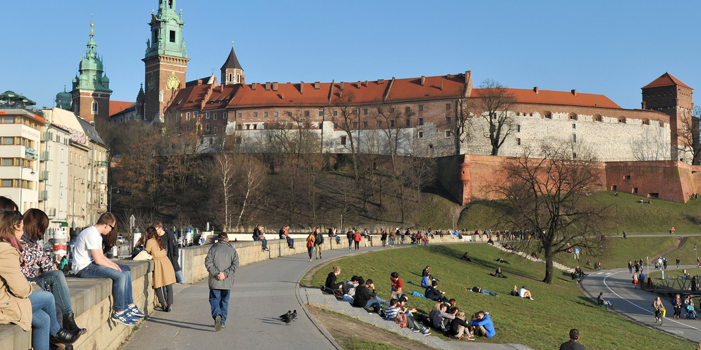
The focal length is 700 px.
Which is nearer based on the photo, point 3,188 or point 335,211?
point 3,188

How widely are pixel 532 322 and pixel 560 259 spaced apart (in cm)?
3586

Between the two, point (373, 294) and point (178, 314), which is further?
point (373, 294)

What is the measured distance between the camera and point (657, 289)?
44994 millimetres

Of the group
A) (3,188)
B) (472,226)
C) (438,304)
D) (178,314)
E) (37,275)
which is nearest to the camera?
(37,275)

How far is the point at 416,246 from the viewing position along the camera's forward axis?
159 feet

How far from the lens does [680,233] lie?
2951 inches

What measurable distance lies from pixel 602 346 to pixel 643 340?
13.5 ft

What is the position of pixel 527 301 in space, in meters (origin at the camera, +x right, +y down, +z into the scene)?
(8.03, 5.71, 31.83)

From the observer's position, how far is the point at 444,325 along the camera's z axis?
18157mm

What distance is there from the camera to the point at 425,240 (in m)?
52.4

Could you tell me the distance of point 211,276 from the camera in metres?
12.1

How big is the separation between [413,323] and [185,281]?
6.38 m

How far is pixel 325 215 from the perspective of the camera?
258 feet

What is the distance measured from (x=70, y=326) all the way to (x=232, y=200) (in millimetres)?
70590

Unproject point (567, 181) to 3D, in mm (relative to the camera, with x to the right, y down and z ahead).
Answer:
(14726, 426, 48023)

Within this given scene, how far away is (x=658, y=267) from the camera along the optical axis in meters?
60.6

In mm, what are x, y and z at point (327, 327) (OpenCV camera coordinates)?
(-450, 2934, 13490)

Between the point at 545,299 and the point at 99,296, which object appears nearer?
the point at 99,296

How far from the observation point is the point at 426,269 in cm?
2825

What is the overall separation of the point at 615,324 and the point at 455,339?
15.0 m

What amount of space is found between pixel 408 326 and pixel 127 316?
8.56 metres

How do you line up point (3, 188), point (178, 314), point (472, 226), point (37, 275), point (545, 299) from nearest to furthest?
point (37, 275) → point (178, 314) → point (545, 299) → point (3, 188) → point (472, 226)
